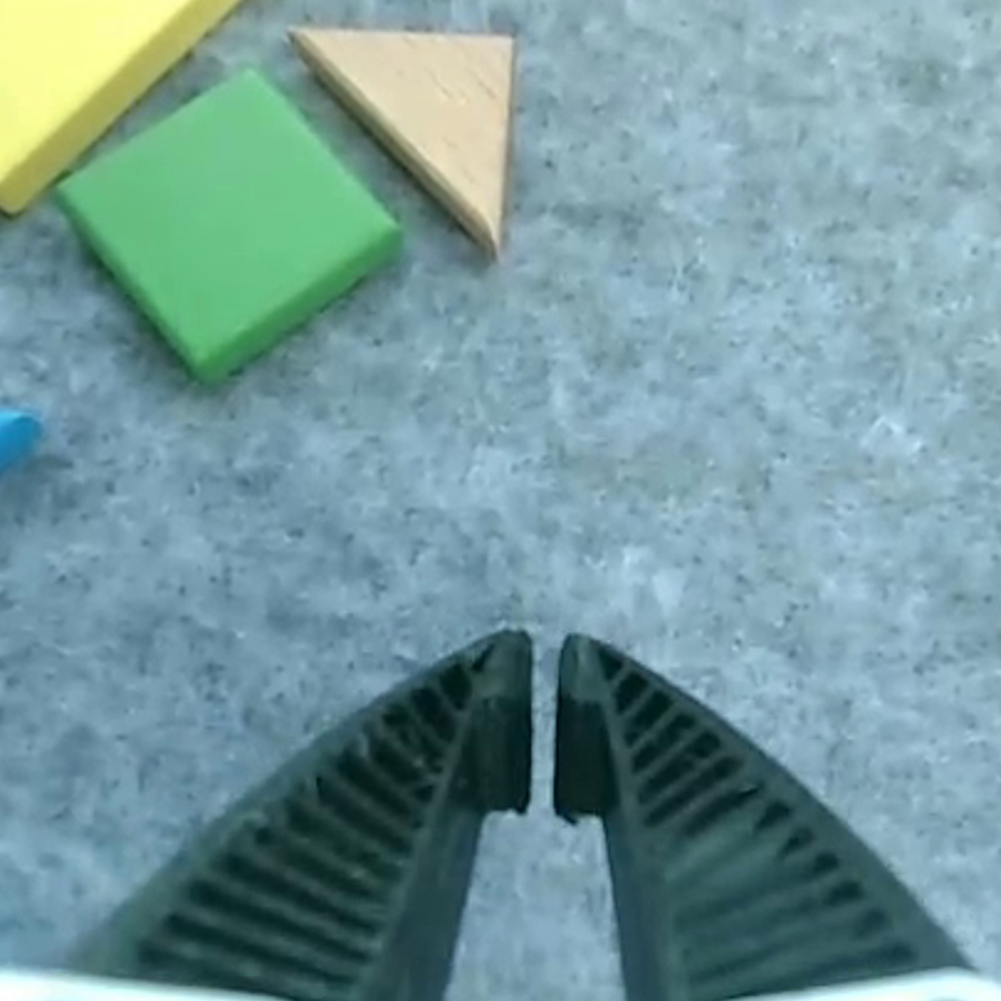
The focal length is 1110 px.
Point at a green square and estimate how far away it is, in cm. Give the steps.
Position in the image: (228, 218)
Edge pixels: (158, 122), (305, 318)
Apparent size = sqrt((305 - 158)**2 + (318 - 122)**2) = 245 px
Actual size ~ 3.5 cm
Depth = focal length * actual size / apparent size = 1110 * 3.5 / 245 = 15.9 cm
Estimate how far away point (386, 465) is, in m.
0.157
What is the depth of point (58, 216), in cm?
16.3
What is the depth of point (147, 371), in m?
0.158
